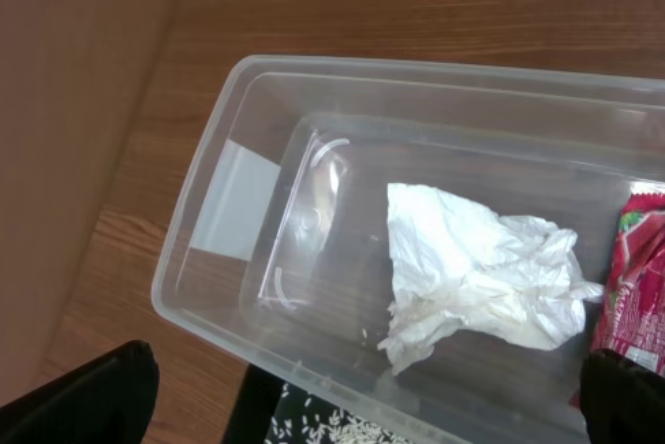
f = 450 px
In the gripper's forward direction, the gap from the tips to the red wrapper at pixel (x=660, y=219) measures 0.155 m.
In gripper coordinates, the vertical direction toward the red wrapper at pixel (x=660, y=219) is down.
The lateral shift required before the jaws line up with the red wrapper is 0.167 m to the right.
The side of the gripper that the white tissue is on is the right.
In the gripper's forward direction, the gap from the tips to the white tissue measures 0.154 m.
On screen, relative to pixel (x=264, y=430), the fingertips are higher.
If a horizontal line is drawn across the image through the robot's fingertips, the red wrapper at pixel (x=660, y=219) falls above it.
